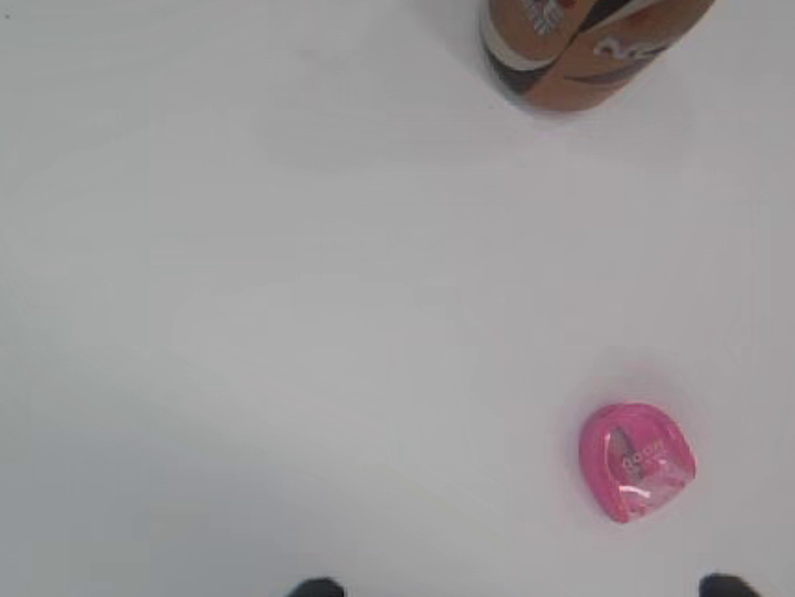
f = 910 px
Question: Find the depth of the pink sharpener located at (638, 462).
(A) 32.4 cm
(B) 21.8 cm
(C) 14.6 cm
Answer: A

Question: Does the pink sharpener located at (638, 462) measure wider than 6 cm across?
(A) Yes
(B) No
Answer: B

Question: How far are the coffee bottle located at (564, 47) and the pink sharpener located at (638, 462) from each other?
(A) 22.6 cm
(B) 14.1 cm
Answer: B

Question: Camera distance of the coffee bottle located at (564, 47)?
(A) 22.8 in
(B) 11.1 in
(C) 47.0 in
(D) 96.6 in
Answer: B

